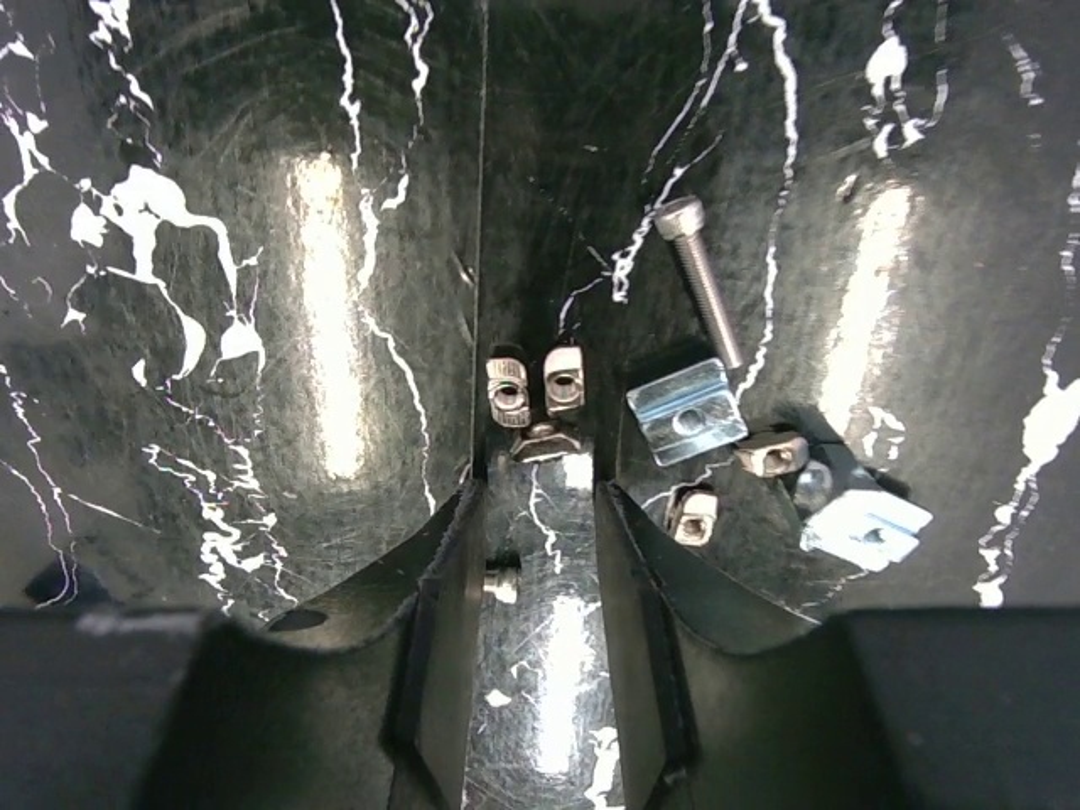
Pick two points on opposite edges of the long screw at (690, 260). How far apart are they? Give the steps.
Actual span ≈ 2.9 cm
Endpoints: (675, 201), (712, 343)
Apparent span = √((712 - 675)² + (343 - 201)²) = 147 px
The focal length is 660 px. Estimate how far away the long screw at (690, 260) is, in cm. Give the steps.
Depth = focal length · actual span / apparent span = 660 · 2.9 / 147 = 13.0 cm
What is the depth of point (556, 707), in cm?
18.6
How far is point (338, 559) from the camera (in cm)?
16.2
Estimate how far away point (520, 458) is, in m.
0.147
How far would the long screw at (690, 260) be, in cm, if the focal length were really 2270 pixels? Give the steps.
Depth = focal length · actual span / apparent span = 2270 · 2.9 / 147 = 44.8 cm
